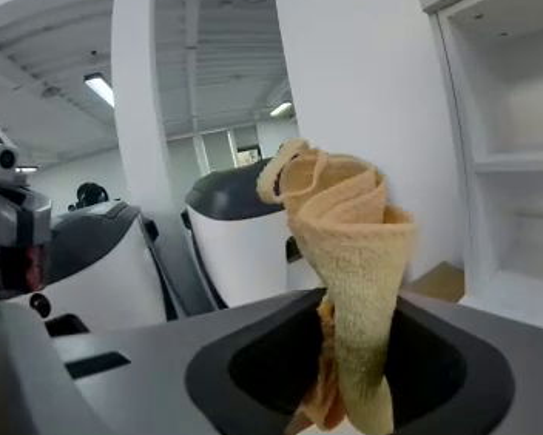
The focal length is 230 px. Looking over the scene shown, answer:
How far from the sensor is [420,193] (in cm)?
61.2

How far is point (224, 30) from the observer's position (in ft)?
6.903

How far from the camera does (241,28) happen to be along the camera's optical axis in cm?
211.1

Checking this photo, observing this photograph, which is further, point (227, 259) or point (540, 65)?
point (227, 259)

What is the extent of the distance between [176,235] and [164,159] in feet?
1.235

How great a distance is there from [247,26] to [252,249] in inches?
100.82

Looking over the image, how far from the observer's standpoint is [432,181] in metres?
0.551

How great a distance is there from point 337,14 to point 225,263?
97.7 centimetres

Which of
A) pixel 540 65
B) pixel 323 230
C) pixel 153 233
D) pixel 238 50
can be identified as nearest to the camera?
pixel 323 230

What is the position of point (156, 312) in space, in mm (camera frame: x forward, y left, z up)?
(659, 327, -262)

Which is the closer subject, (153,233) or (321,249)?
(321,249)

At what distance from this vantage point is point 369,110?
0.718 m

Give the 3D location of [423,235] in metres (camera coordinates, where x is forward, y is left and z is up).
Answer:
(0.651, -0.482, -0.073)

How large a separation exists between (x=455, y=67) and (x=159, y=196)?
126.8 centimetres

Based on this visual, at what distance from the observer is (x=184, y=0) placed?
1.416 m

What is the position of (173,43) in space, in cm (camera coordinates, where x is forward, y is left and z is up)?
(207.0, 112.4, 167.4)

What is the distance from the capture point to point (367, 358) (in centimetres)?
8.2

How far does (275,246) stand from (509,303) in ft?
1.694

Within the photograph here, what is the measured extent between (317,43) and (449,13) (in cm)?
88.6

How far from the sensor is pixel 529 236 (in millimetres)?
319

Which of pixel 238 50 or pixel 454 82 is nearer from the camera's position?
pixel 454 82

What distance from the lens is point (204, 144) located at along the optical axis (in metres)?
5.431

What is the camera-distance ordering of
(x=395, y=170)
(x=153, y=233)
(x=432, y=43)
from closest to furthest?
(x=432, y=43) → (x=395, y=170) → (x=153, y=233)
